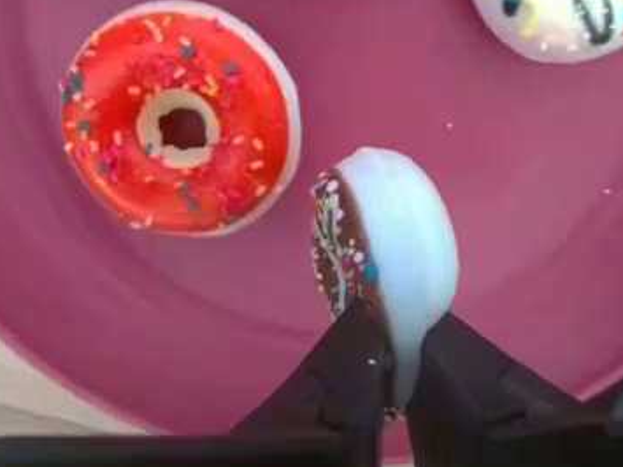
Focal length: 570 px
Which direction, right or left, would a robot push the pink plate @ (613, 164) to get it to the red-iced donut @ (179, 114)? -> left
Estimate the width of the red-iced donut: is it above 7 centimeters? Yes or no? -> No.
